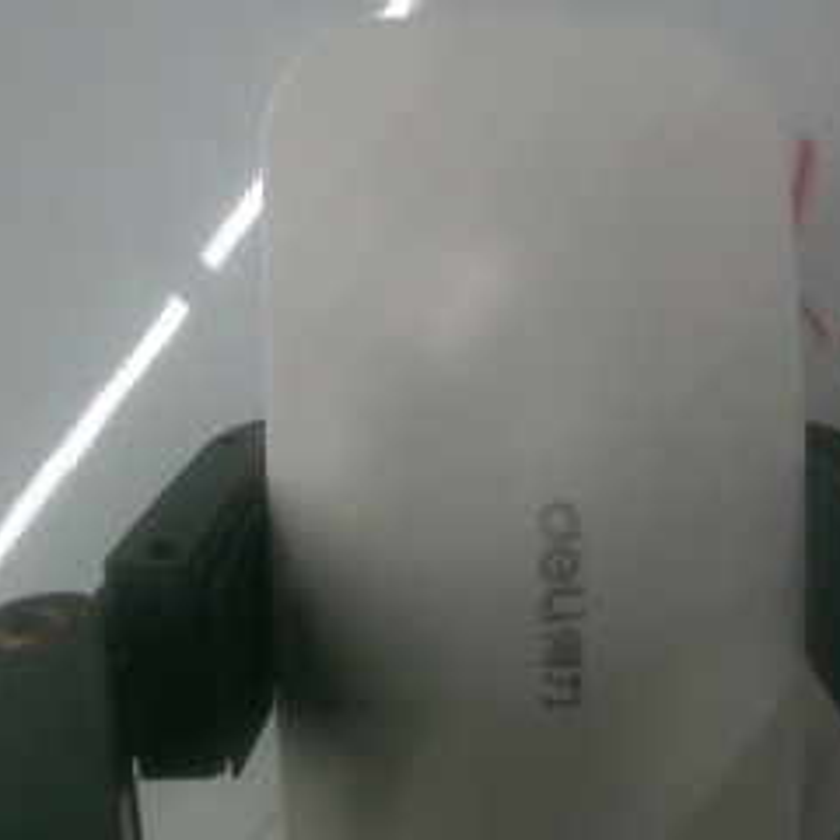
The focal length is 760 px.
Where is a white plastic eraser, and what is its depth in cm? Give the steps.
Pixel: (526, 351)
Edge pixels: (267, 430), (803, 430)
Size in the image = 803 - 267 = 536 px
Physical size ≈ 5.7 cm
Distance from the camera = focal length * physical size / size in the image = 760 * 5.7 / 536 = 8.1 cm
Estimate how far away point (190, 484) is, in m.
0.081
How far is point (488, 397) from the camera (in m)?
0.079
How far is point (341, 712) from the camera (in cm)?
8.0
